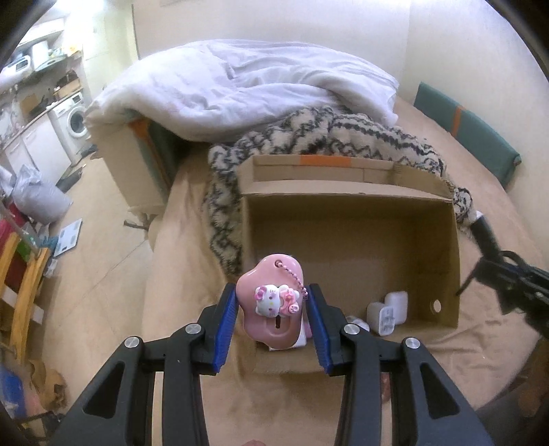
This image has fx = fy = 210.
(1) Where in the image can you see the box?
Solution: (350,220)
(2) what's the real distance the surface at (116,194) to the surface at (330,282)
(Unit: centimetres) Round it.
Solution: about 154 cm
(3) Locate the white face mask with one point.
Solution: no white face mask visible
